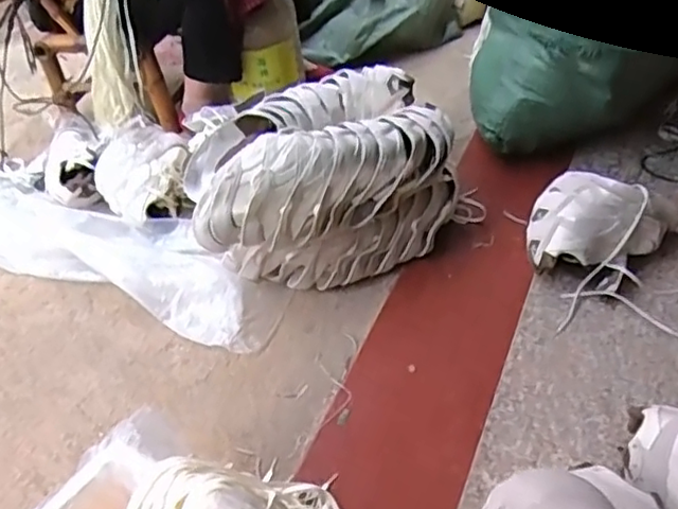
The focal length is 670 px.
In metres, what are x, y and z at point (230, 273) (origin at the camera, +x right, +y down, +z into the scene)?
(-0.188, 0.032, 1.170)

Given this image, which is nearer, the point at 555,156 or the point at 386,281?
the point at 386,281

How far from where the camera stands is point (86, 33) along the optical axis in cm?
141.8

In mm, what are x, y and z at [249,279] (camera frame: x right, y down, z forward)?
(-155, 43, 1167)

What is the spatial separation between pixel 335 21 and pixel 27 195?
3.050 feet

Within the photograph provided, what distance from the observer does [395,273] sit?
1.170m

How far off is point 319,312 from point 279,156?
27.2 cm

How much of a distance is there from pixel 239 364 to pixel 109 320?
10.45 inches

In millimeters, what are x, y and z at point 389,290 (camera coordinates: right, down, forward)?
(85, 60, 1146)

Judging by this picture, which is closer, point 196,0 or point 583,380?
point 583,380

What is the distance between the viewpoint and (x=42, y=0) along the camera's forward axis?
4.635ft

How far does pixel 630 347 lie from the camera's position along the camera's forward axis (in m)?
1.061

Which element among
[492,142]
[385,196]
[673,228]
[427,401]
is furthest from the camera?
[492,142]

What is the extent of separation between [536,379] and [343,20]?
1.206 m

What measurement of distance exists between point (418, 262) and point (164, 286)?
1.448 ft

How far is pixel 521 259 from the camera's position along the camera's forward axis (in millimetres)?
1199

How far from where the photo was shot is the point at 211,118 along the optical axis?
137.9 centimetres

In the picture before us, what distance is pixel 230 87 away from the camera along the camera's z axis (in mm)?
1505

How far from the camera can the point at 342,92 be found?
119.2 centimetres

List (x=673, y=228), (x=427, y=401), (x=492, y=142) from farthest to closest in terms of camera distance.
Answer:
1. (x=492, y=142)
2. (x=673, y=228)
3. (x=427, y=401)

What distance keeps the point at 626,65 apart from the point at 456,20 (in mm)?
734

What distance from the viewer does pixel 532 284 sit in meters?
1.156
